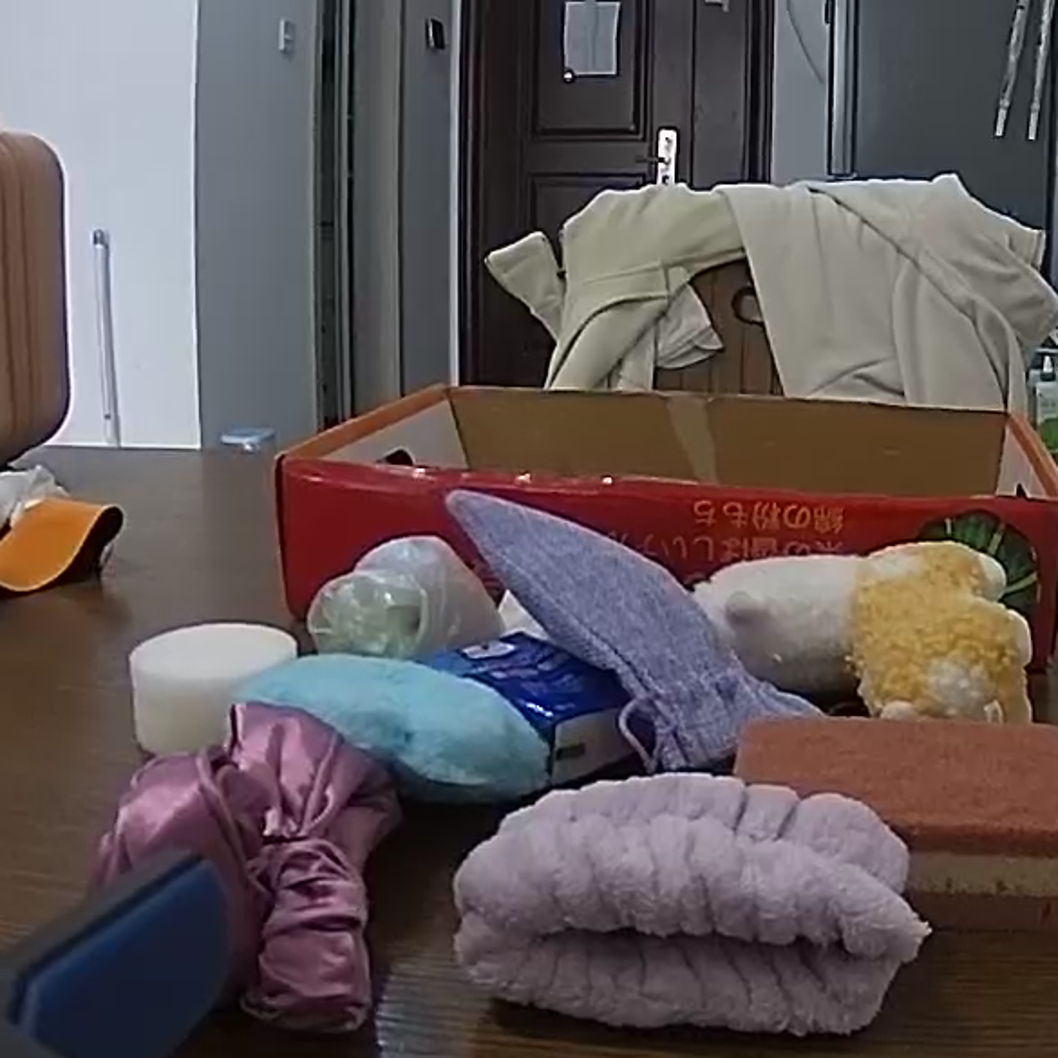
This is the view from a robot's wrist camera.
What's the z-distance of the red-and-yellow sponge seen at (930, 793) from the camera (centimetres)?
~34.4 centimetres
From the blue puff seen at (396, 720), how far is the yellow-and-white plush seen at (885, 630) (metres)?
~0.168 metres
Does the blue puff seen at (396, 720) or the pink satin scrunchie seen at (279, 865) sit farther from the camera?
The blue puff
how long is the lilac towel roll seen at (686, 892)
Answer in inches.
~4.0 inches
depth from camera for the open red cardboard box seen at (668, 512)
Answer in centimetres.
~52.5 centimetres
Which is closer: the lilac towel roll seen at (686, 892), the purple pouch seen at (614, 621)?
The lilac towel roll
